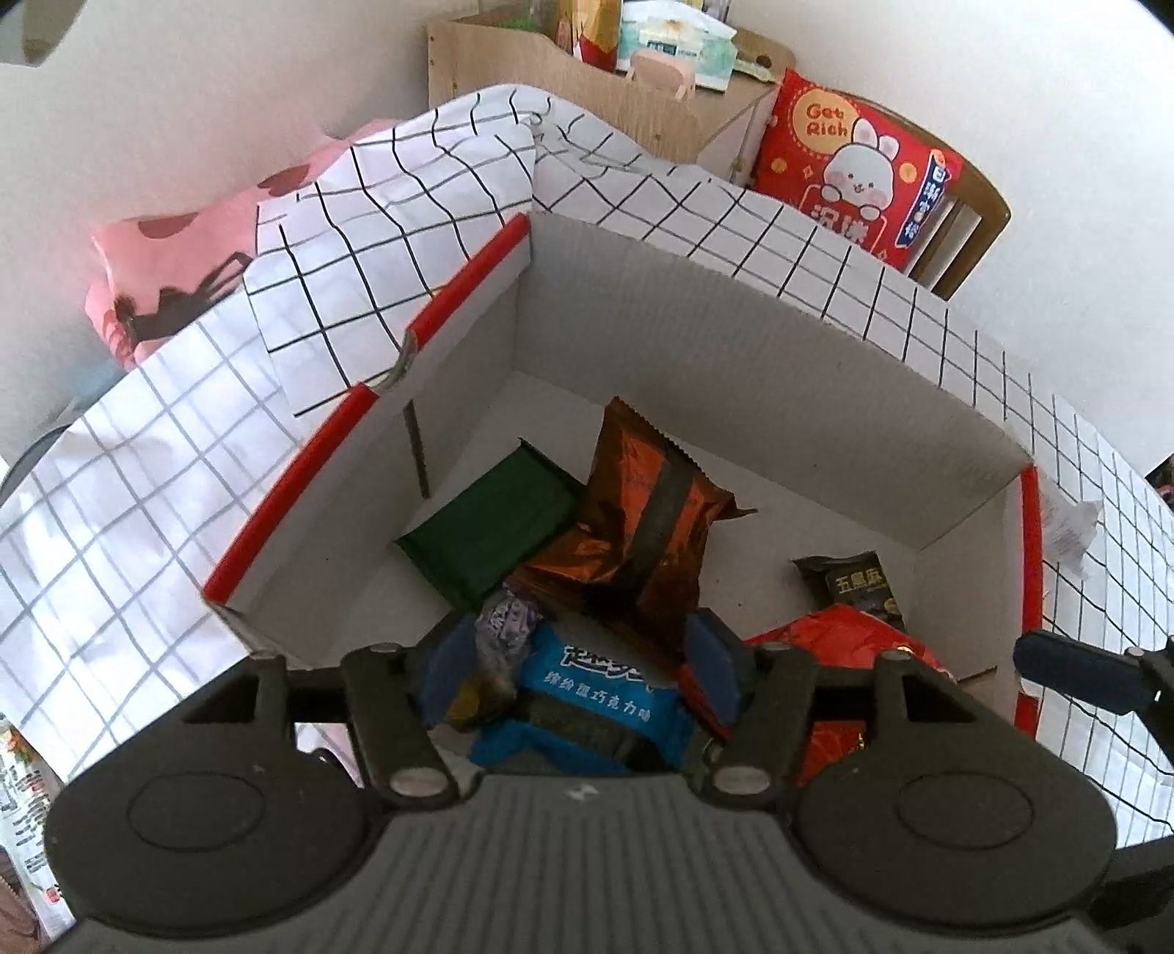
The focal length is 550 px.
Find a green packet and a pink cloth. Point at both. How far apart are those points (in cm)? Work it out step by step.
Green packet: at (519, 505), depth ≈ 25.9 cm
Pink cloth: at (169, 266), depth ≈ 30.6 cm
Offset across the image ≈ 33.7 cm
Depth offset = 30.6 - 25.9 = 4.7 cm
Total distance = √(offset across the image² + depth offset²) = √(33.7² + 4.7²) = 34.0 cm
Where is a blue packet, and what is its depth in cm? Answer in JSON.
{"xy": [585, 710], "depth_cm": 19.2}
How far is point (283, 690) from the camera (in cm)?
7.7
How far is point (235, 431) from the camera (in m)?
0.260
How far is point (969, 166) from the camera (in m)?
0.665
